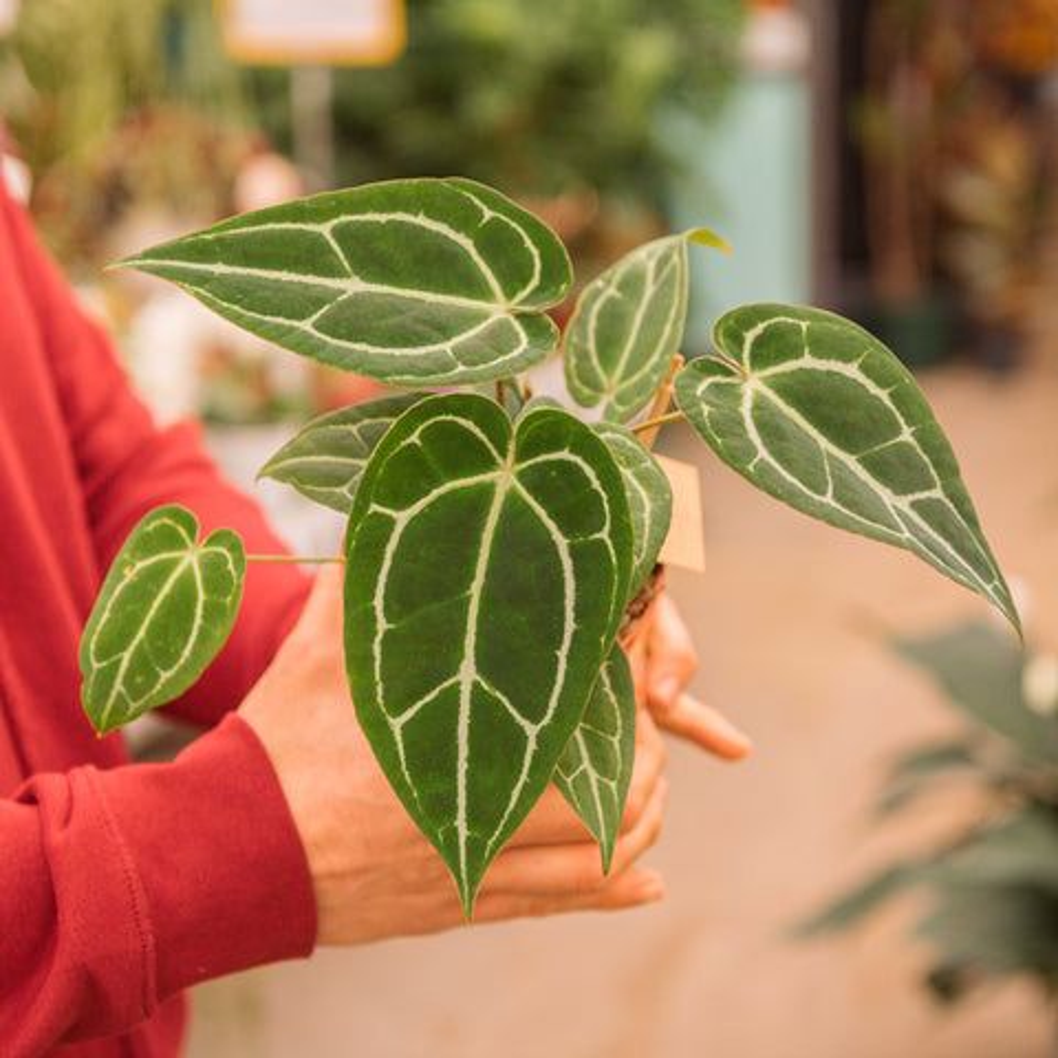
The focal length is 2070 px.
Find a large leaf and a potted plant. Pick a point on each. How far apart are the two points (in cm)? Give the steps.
Large leaf: pixel (479, 611), depth ≈ 73.8 cm
Potted plant: pixel (505, 483), depth ≈ 74.6 cm
Gap across the image ≈ 4.7 cm
Depth gap = 74.6 - 73.8 = 0.8 cm
Distance = √(gap across the image² + depth gap²) = √(4.7² + 0.8²) = 4.8 cm
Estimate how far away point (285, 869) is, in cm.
86.6
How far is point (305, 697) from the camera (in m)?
0.885
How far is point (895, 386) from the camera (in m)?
0.772
